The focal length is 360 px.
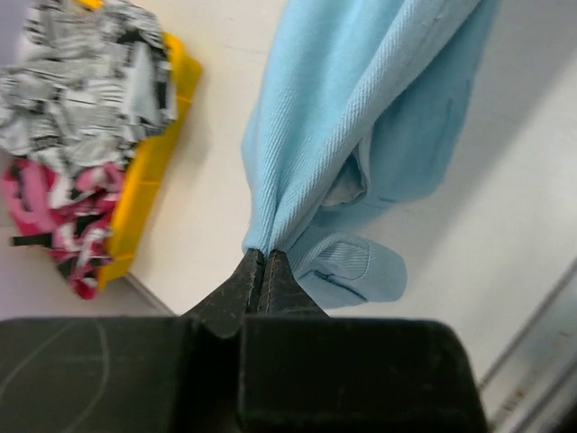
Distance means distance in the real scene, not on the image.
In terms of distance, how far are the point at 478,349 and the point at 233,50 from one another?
1.400 ft

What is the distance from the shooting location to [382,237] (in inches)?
14.40

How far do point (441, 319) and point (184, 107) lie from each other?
0.399 metres

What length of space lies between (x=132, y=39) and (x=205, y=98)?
10.6cm

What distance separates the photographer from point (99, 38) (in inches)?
19.04

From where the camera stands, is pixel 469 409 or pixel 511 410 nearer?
pixel 469 409

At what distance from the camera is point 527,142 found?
0.301 metres

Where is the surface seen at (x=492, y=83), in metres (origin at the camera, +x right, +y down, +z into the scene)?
(0.187, -0.121, 0.310)

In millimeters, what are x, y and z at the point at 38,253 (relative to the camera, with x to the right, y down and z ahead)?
(-397, 54, 572)

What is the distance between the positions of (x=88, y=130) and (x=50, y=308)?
253 mm

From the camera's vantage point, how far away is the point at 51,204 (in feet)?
1.614

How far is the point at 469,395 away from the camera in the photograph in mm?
29

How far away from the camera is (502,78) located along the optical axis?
0.306 metres

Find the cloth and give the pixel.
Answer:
[361, 126]

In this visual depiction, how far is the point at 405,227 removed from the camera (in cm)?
35.4

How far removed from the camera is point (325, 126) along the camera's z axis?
0.180m

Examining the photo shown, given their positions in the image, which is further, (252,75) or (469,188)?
(252,75)

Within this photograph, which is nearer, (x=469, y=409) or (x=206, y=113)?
(x=469, y=409)
